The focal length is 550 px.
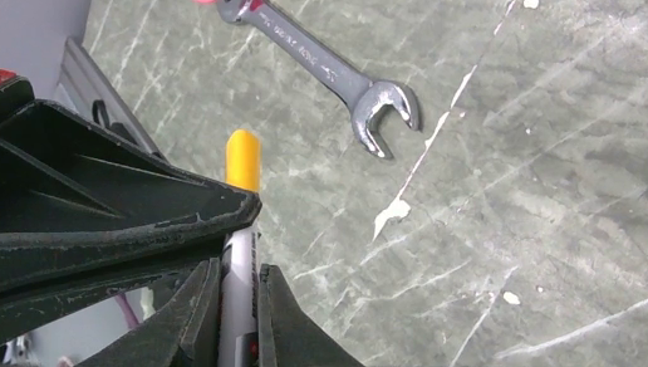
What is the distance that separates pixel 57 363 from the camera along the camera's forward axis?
29.98 inches

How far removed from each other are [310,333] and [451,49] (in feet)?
0.790

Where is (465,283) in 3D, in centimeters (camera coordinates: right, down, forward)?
(7.4, 5.3, 29.7)

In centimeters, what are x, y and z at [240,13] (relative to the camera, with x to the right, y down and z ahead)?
(-6.6, -13.1, 42.2)

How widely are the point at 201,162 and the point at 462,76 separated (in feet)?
0.837

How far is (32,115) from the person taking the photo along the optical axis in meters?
0.162

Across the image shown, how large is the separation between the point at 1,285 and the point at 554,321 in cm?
23.6

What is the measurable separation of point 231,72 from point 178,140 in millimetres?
99

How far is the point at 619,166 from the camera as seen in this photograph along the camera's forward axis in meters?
0.247

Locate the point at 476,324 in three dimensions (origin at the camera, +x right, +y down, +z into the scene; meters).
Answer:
(0.079, 0.074, 0.292)

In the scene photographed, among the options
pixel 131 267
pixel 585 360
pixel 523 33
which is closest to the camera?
pixel 131 267

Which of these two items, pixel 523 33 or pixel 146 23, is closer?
pixel 523 33

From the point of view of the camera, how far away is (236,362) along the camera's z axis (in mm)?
105

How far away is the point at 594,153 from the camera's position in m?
0.254

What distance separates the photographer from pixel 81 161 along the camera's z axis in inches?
6.64

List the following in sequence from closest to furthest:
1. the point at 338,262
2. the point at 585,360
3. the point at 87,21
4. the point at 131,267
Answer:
the point at 131,267, the point at 585,360, the point at 338,262, the point at 87,21

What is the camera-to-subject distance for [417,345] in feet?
1.045

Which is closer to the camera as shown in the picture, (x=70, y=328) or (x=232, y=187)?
(x=232, y=187)

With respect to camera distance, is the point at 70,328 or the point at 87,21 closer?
the point at 87,21

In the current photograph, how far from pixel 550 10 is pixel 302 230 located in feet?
0.665

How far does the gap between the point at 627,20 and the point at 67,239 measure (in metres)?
0.237

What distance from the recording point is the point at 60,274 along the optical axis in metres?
0.139

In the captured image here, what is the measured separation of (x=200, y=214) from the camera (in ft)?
0.500
